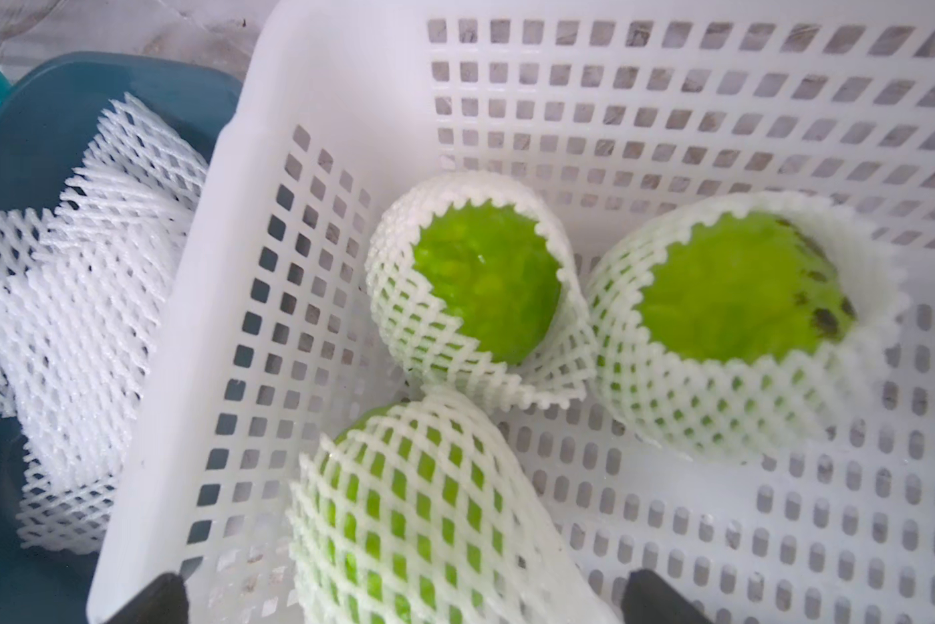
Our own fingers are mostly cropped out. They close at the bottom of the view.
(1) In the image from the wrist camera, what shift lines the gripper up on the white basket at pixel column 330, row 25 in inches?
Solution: 1.0 inches to the left, 4.2 inches up
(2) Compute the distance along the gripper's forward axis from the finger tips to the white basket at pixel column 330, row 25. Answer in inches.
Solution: 4.2 inches
